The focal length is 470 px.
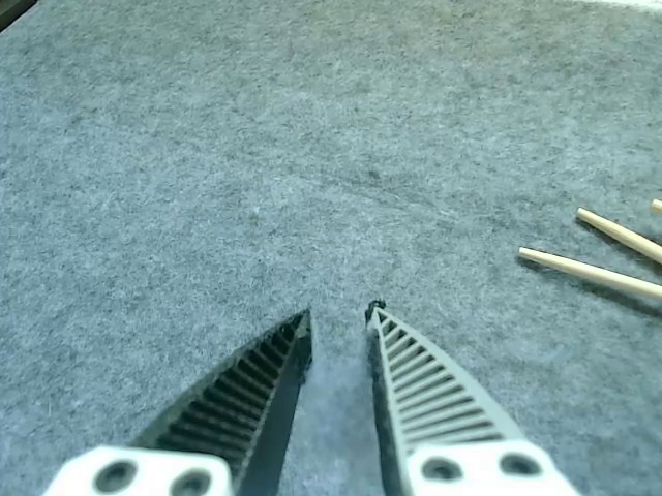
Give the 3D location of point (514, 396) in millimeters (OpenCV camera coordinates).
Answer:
(65, 52, 166)

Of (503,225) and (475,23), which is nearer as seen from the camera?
(503,225)

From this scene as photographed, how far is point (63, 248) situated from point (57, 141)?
9.1 cm

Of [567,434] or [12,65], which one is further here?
[12,65]

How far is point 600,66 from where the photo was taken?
241mm

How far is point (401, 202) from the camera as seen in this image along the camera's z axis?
21.9cm

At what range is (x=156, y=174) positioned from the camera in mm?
263

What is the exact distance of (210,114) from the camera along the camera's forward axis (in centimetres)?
28.2

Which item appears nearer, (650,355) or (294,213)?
(650,355)

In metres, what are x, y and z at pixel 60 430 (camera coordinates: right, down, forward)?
(-0.111, 0.075, 0.192)

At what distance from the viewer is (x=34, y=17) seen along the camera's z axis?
1.292 ft

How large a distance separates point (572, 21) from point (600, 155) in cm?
10.1

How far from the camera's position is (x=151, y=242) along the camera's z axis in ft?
0.779

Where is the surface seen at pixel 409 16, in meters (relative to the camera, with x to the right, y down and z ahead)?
(0.049, -0.146, 0.295)

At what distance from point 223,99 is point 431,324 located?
0.625 feet

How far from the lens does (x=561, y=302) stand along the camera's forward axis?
0.180 metres

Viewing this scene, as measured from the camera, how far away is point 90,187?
0.268 m

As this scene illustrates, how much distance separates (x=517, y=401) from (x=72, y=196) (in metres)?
0.249

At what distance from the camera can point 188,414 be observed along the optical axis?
0.304ft

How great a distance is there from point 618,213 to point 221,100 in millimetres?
221

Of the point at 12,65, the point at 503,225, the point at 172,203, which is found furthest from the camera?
the point at 12,65

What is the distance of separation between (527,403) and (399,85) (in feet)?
0.586

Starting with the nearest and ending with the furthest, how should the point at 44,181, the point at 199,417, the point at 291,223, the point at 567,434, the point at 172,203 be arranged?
the point at 199,417, the point at 567,434, the point at 291,223, the point at 172,203, the point at 44,181
